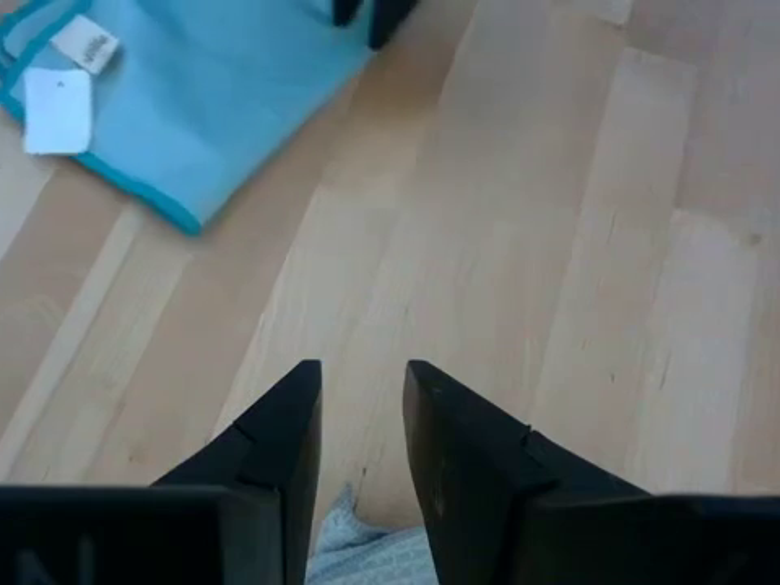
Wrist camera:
<question>Suppose a robot drags the blank white card tag @ (x=57, y=90) a little to the right. Relative to the image, is that away from the centre or toward the centre?</question>
<answer>toward the centre</answer>
<question>Someone directly behind the camera, looking where it looks, wants to face the blank white card tag @ (x=57, y=90). Should they turn right or left?</question>
<answer>left</answer>
